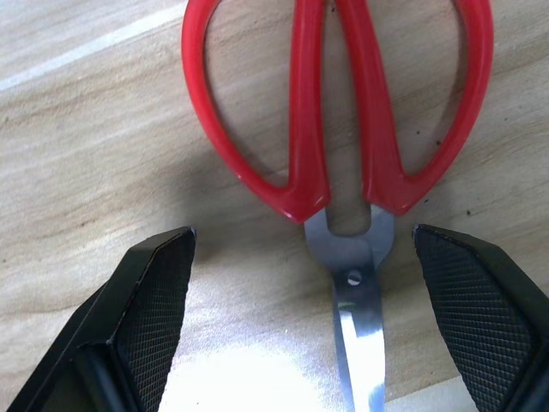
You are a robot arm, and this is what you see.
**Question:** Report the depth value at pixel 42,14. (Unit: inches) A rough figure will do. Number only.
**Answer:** 4

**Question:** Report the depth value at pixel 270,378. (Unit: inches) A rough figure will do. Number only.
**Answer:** 4

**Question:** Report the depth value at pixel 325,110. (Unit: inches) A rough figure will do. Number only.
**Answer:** 4

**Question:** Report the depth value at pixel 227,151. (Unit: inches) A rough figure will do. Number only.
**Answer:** 4

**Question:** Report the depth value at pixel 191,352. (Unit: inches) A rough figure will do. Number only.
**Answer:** 4

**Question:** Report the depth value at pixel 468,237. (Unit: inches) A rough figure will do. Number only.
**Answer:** 3

